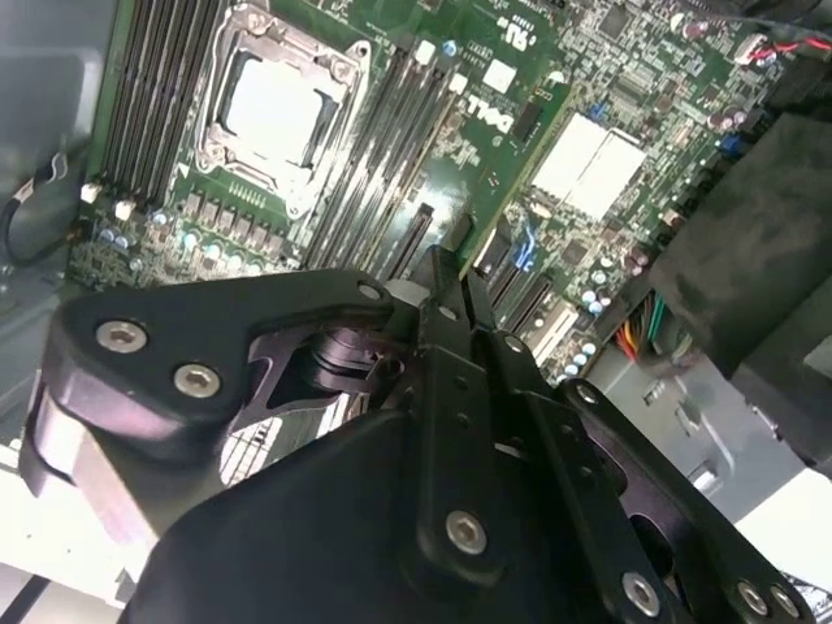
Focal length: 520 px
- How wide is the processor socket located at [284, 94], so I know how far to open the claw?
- The processor socket located at [284, 94] is roughly 3.1 inches across.
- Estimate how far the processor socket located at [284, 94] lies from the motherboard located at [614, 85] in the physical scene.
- From the motherboard located at [614, 85] to the processor socket located at [284, 94] it is 6.6 inches.
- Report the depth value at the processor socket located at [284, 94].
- Seen from the camera, the processor socket located at [284, 94] lies at a depth of 10.3 inches.
